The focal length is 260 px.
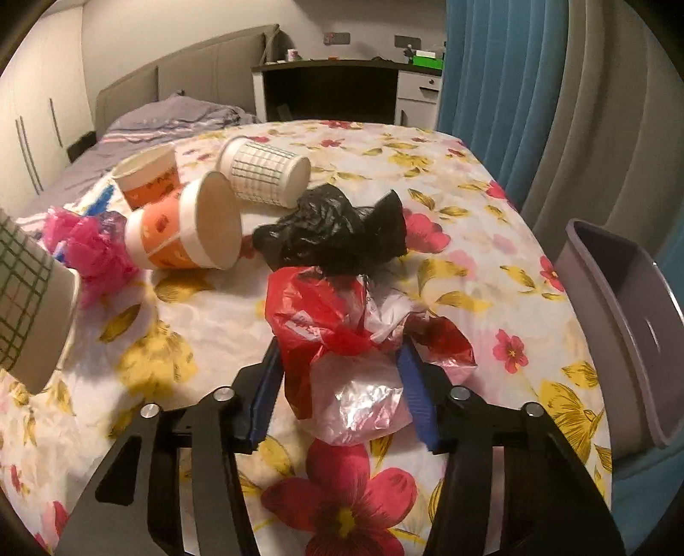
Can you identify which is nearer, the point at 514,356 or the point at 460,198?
the point at 514,356

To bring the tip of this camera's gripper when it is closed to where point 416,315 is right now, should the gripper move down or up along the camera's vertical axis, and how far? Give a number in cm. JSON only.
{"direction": "up", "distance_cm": 2.1}

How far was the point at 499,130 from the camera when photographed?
1.660 feet

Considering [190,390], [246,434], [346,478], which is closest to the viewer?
[246,434]

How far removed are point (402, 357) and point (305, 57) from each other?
6.343ft

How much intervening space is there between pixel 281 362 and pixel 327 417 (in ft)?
0.102

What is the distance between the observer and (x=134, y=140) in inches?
41.11

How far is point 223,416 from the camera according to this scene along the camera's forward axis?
65 mm

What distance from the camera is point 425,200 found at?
0.259m

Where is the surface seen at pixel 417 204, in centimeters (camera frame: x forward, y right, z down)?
(25.3, 7.7, -7.7)

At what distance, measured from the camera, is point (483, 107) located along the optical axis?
0.578m

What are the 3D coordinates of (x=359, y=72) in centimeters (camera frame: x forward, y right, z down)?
(106.2, 9.3, -108.1)

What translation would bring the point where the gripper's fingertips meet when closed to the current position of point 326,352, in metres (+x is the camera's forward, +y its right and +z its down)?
(-0.023, -0.007, -0.007)

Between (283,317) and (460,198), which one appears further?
(460,198)

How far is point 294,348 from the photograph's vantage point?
0.338 ft

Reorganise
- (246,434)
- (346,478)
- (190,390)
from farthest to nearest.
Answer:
1. (190,390)
2. (346,478)
3. (246,434)

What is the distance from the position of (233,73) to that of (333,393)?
1.789 metres

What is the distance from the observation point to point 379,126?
0.469 m

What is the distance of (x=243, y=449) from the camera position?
2.42 inches

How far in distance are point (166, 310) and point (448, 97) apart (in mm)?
1214

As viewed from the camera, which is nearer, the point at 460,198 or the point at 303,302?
the point at 303,302

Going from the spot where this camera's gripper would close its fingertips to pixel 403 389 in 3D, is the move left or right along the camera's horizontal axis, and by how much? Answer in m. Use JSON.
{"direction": "right", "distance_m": 0.024}

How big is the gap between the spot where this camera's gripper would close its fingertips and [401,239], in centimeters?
8.5

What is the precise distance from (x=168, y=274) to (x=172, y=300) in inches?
1.20

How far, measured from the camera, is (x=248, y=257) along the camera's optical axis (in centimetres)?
19.6

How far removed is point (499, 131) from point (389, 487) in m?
0.734

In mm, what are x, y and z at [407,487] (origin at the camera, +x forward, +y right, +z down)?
(92, 31, 96)
